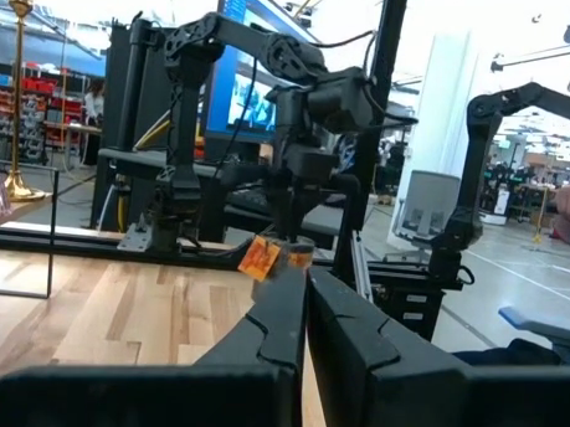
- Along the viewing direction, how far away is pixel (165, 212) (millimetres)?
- Roughly 678 millimetres.
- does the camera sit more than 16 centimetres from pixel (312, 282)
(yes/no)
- no
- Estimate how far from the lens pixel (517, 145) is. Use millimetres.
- About 4025 millimetres.
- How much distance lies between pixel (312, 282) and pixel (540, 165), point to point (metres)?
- It comes to 4.62 metres.
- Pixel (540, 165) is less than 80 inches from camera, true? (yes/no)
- no
